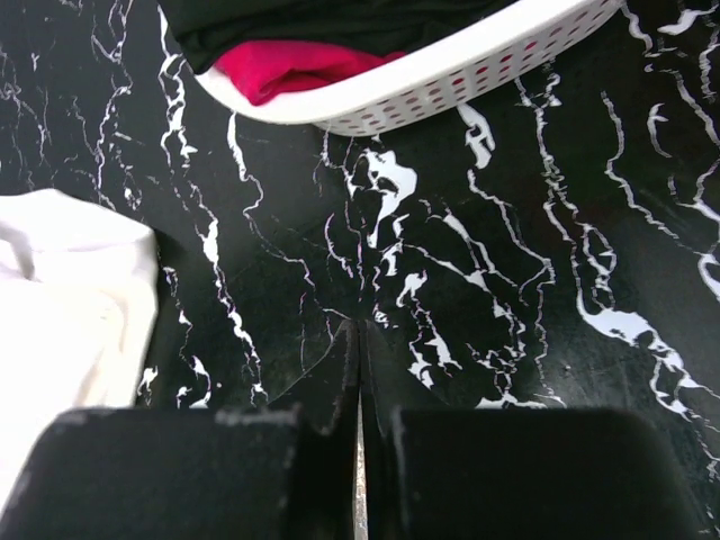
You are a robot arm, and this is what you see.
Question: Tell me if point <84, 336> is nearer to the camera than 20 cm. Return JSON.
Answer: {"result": false}

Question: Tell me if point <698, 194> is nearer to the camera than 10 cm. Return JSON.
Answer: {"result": false}

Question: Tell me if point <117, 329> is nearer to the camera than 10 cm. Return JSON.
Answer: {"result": false}

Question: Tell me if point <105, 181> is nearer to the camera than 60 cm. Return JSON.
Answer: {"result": true}

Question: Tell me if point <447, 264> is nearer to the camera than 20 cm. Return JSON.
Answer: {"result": false}

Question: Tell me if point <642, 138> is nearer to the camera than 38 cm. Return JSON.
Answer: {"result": true}

